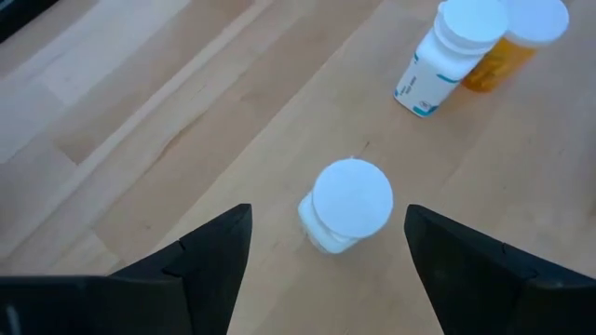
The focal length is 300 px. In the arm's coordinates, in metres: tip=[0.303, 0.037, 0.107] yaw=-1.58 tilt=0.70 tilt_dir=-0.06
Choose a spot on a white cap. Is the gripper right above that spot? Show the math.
White cap: at (352, 194)
Where the gripper would land: (316, 241)
Gap right in the picture ~ 0.016 m
Gap up in the picture ~ 0.019 m
Picture right, in the arm's axes = (cos(yaw), sin(yaw)) = (cos(-1.58), sin(-1.58)) = (-0.009, -1.000)
Picture up, in the arm's axes = (-sin(yaw), cos(yaw)) = (1.000, -0.009)
Move = gap right * picture right + gap up * picture up = 0.016 * (-0.009, -1.000) + 0.019 * (1.000, -0.009) = (0.019, -0.016) m
New position = tip + move = (0.303, 0.037) + (0.019, -0.016) = (0.322, 0.021) m
Length of the move = sqrt(0.019**2 + (-0.016)**2) = 0.025 m
Lined up (within 0.02 m)? 0.025 >= 0.02, so no
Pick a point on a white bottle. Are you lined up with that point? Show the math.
White bottle: at (468, 28)
Where the gripper would land: (316, 241)
Gap right in the picture ~ 0.090 m
Gap up in the picture ~ 0.119 m
Picture right, in the arm's axes = (cos(yaw), sin(yaw)) = (cos(-1.58), sin(-1.58)) = (-0.009, -1.000)
Picture up, in the arm's axes = (-sin(yaw), cos(yaw)) = (1.000, -0.009)
Move = gap right * picture right + gap up * picture up = 0.090 * (-0.009, -1.000) + 0.119 * (1.000, -0.009) = (0.118, -0.091) m
New position = tip + move = (0.303, 0.037) + (0.118, -0.091) = (0.421, -0.054) m
Length of the move = sqrt(0.118**2 + (-0.091)**2) = 0.149 m
Lined up (within 0.02 m)? 0.149 >= 0.02, so no
